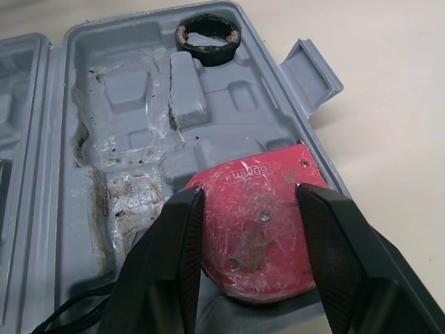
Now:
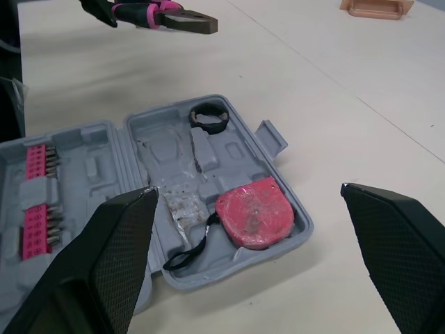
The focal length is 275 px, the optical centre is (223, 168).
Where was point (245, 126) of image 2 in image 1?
[266, 54]
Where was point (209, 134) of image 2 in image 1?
[203, 66]
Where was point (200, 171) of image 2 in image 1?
[175, 127]
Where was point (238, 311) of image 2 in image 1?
out of view
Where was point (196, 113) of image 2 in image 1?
[187, 30]
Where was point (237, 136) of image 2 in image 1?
[251, 70]
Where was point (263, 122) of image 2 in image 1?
[299, 44]
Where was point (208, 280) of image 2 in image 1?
out of view
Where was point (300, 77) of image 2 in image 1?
out of view
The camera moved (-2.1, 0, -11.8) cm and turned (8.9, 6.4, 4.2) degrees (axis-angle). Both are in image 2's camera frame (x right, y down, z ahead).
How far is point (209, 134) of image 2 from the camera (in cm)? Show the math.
Same point in image 1: (203, 66)
Lens distortion: small
Without the rotation = (203, 66) rotated by (-8.9, -6.4, -4.2) degrees = (168, 114)
Shift in x = 168 − 209 = -41 px
Pixels from centre = 168 − 223 = -55 px
Depth = (focal length × move right − pixels from centre × move ahead) ÷ shift = (275 × (-2.1) − (-55) × (-11.8)) ÷ (-41) = (-577.5 − 649) ÷ (-41) = -1226.5 ÷ (-41) = 29.9 cm
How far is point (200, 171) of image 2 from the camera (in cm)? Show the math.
Same point in image 1: (175, 127)
Lens distortion: small
Without the rotation = (175, 127) rotated by (-8.9, -6.4, -4.2) degrees = (142, 174)
Shift in x = 142 − 200 = -58 px
Pixels from centre = 142 − 223 = -81 px
Depth = (focal length × move right − pixels from centre × move ahead) ÷ shift = (275 × (-2.1) − (-81) × (-11.8)) ÷ (-58) = (-577.5 − 955.8) ÷ (-58) = -1533.3 ÷ (-58) = 26.4 cm
